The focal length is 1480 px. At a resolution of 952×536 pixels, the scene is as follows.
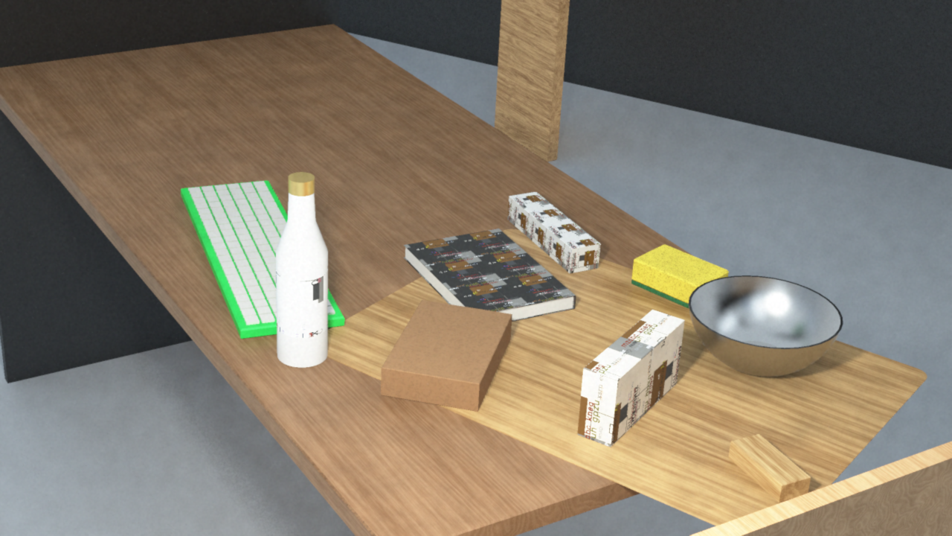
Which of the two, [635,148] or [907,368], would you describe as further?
[635,148]

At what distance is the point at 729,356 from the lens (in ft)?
5.706

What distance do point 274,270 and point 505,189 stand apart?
45.5cm

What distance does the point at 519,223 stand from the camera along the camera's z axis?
210.9 centimetres

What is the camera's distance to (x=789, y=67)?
4.205 meters

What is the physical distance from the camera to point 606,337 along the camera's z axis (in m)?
1.847

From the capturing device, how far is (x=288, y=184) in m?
1.666

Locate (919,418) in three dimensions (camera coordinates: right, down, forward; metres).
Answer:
(0.876, 0.296, 2.922)

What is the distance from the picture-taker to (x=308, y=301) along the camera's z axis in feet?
5.610

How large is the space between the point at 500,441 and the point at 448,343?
0.162 m

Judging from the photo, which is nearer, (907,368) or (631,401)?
(631,401)

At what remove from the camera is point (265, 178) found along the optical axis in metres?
2.236

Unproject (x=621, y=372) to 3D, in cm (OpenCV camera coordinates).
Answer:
(15.7, 11.3, 160.1)

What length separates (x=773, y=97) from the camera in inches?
167.86

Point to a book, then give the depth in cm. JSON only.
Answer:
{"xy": [489, 275], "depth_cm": 194.0}

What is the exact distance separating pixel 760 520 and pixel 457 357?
536 mm

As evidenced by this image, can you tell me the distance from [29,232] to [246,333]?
3.700 feet

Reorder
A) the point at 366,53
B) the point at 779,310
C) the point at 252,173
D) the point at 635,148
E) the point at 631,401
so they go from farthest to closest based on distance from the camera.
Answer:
the point at 635,148, the point at 366,53, the point at 252,173, the point at 779,310, the point at 631,401
